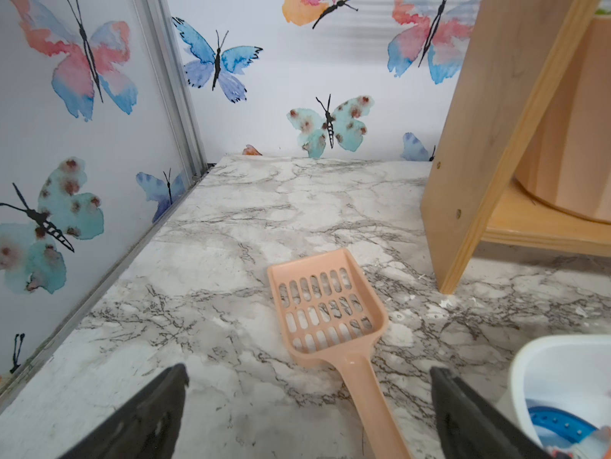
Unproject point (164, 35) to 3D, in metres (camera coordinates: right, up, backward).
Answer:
(-0.216, 0.277, -0.395)

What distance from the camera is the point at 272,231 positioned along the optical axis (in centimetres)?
33.0

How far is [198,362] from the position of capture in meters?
0.20

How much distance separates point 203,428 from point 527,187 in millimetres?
328

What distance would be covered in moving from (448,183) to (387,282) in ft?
0.38

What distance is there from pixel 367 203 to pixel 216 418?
29.6 centimetres

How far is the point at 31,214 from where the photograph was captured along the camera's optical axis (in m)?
0.26

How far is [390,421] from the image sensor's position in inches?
6.20

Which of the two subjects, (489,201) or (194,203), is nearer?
(489,201)

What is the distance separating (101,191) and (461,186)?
1.377ft

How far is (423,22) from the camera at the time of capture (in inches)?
15.13

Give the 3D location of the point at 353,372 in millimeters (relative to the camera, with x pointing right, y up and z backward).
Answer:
(33, -94, -179)

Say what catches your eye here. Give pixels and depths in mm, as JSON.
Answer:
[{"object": "box", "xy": [553, 350], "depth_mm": 148}, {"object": "peach scoop", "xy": [325, 310], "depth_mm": 242}]

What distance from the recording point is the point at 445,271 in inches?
9.77

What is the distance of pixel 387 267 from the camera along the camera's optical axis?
0.28 metres

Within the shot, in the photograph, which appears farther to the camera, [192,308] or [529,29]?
[192,308]

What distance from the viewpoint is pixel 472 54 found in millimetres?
249

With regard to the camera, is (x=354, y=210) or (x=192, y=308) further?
(x=354, y=210)
